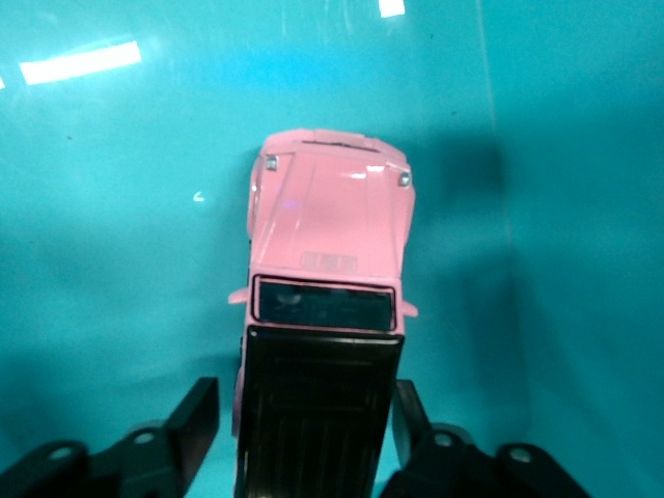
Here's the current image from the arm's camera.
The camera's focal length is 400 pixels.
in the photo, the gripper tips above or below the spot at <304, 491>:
above
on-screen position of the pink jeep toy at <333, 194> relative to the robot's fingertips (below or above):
above
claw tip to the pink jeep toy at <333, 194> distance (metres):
0.090
